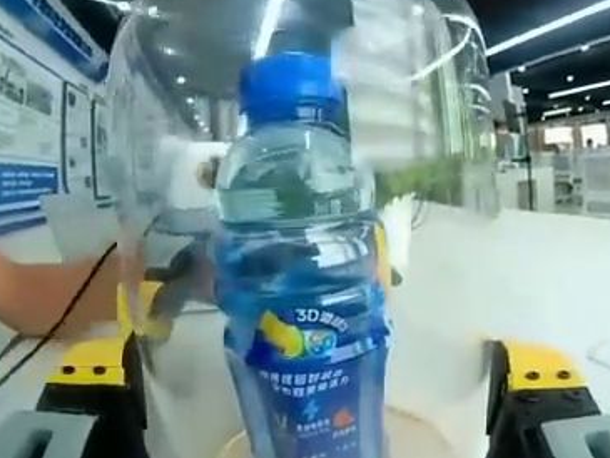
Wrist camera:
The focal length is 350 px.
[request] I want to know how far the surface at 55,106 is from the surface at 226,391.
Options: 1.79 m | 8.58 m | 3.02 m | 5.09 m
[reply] 3.02 m
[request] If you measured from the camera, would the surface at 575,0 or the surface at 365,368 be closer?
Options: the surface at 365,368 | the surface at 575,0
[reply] the surface at 365,368
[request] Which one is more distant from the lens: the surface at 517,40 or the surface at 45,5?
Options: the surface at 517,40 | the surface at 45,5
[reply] the surface at 517,40
